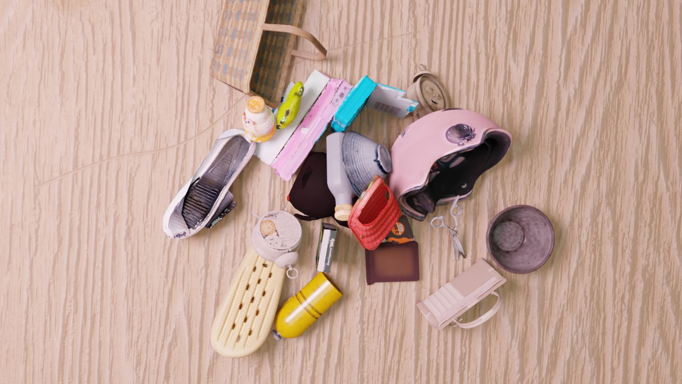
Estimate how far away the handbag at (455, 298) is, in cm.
98.1
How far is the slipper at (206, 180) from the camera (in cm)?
100.8
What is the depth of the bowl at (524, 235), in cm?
105.1
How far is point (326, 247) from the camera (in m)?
0.975
